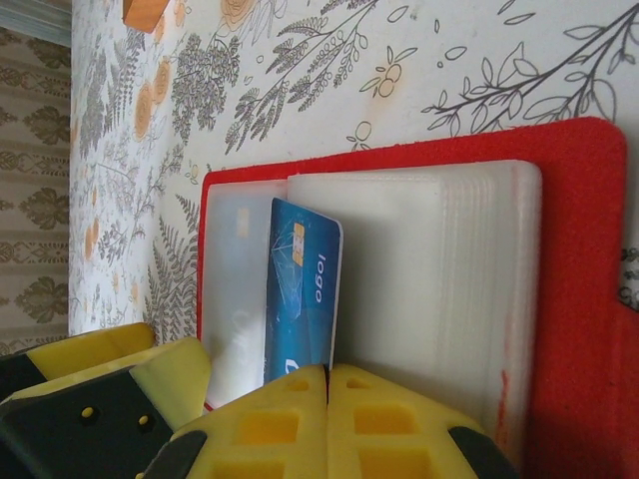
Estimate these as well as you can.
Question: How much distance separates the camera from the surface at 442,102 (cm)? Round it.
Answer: Roughly 9 centimeters from the viewpoint.

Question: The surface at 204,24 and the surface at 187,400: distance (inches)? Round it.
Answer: 7 inches or so.

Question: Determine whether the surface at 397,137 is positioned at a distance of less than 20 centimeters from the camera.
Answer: Yep.

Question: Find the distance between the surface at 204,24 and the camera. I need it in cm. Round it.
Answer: I'd say 20 centimeters.

